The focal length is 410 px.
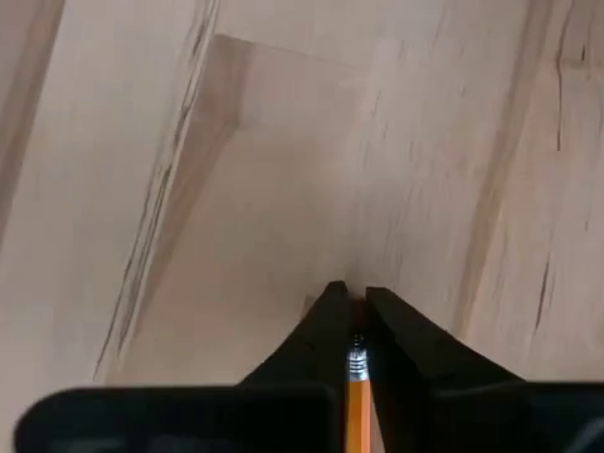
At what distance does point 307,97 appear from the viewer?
8.6 cm

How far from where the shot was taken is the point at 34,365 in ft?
0.307

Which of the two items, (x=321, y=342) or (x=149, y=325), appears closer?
(x=321, y=342)

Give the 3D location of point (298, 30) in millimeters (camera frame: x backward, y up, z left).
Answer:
(-85, 41, 1)

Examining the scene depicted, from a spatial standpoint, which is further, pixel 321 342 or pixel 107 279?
pixel 107 279

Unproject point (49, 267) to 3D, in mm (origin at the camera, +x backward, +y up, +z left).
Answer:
(-93, -9, 56)

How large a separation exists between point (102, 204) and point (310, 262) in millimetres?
47

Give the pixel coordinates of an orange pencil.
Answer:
(355, 409)

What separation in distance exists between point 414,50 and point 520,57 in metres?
0.021

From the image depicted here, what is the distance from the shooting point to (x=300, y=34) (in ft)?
0.280

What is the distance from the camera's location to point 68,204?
0.092 metres

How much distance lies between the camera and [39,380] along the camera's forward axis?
9.4cm

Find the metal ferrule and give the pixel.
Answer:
(355, 363)

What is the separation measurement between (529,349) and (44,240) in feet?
0.352

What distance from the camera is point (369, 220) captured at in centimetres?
8.6

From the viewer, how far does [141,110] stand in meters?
0.089

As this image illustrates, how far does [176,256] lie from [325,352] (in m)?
0.041

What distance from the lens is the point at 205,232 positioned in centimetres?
8.9
